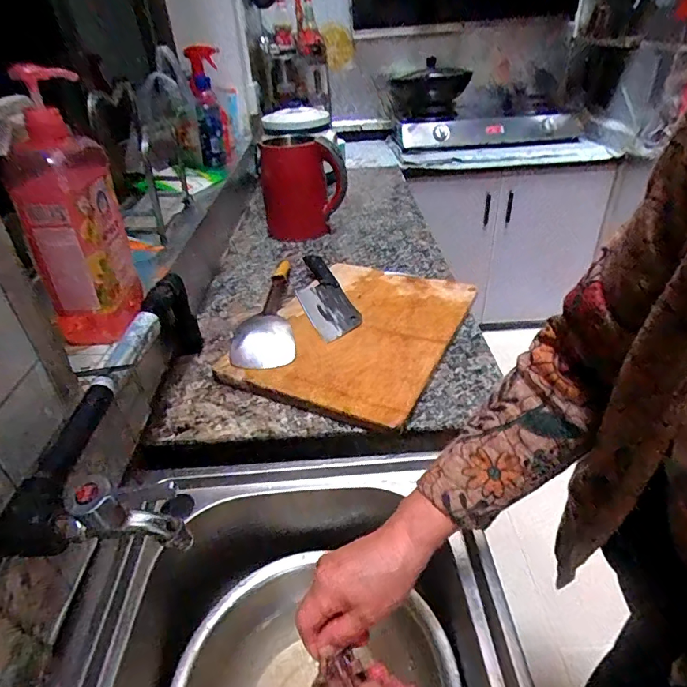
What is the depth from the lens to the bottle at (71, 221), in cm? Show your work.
Edge pixels: (19, 63), (113, 343)
Real span parallel to the image plane ≈ 33.5 cm
Span in pixels = √((113 − 19)² + (343 − 63)²) = 295 px
Focal length ≈ 460 px
Distance from the camera = focal length × real span ÷ span in pixels = 460 × 33.5 ÷ 295 = 52.2 cm
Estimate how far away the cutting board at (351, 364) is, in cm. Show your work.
Edge pixels: (222, 356), (411, 414)
Real span parallel to the image plane ≈ 32.5 cm
Span in pixels = √((411 − 222)² + (414 − 356)²) = 198 px
Distance from the camera = focal length × real span ÷ span in pixels = 460 × 32.5 ÷ 198 = 75.5 cm
